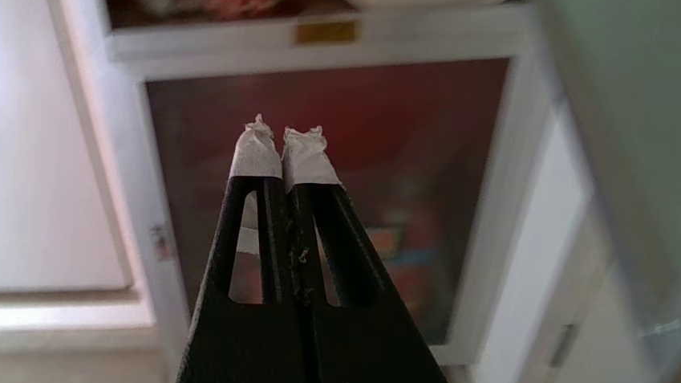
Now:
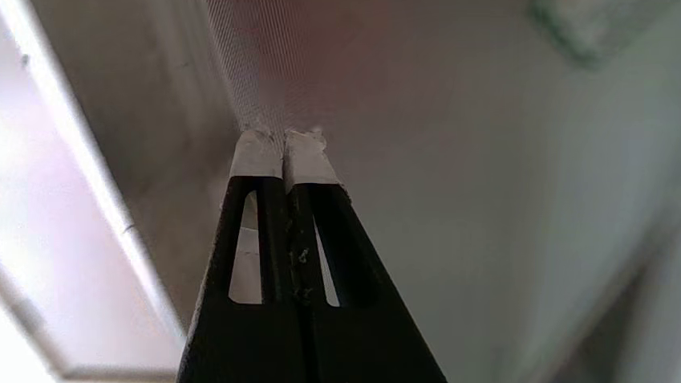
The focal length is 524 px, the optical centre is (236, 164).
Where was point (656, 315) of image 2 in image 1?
[499, 167]
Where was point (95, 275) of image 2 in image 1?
out of view
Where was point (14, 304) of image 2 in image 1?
out of view
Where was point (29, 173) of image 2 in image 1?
out of view
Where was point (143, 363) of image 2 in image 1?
[35, 279]
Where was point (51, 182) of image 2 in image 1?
out of view
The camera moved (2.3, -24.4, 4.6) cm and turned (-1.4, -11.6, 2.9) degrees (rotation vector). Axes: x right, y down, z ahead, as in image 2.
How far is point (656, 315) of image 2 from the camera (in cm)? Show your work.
Match in image 1: (499, 167)
Lens distortion: small
With the camera's turn undone = (499, 167) rotated by (1.4, 11.6, -2.9) degrees = (649, 136)
Parallax in y = 136 - 315 = -179 px
Pixels from centre = 136 - 164 = -28 px
Depth = (focal length * move down - pixels from centre * move ahead) / parallax = (524 * (-24.4) - (-28) * 4.6) / (-179) = (-12785.6 - (-128.8)) / (-179) = -12656.8 / (-179) = 70.7 cm
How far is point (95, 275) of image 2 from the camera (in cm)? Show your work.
Match in image 1: out of view, so can't triangulate
Depth by eye ≈ 119.1 cm
